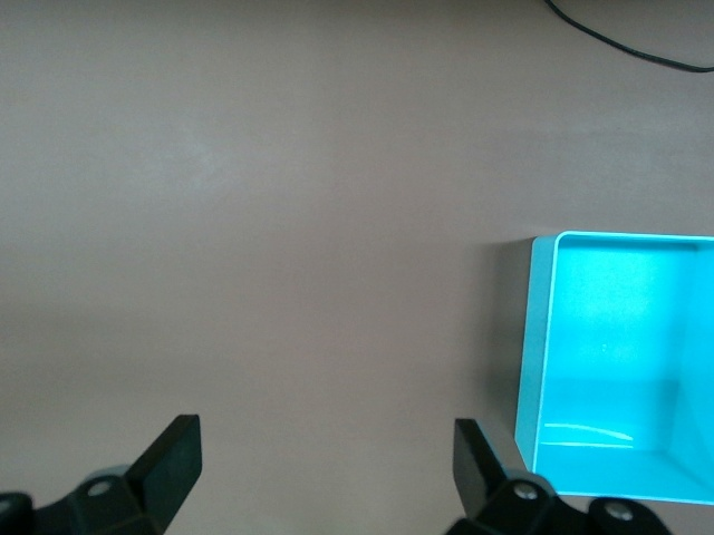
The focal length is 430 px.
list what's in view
Blue container, dark cable, black gripper fingers

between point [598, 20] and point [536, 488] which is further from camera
point [598, 20]

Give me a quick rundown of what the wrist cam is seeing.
The camera looks onto a plain grey-beige surface with an empty bright blue container on the right, partly cut off by the frame. Two black gripper fingers show along the bottom edge. A thin dark cable runs across the top right corner.

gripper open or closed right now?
Open, fingers spread apart

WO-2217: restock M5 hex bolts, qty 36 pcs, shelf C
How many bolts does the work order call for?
The work order calls for 36 pcs.

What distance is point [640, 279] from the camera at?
58.7 cm

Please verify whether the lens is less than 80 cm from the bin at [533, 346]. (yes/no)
yes

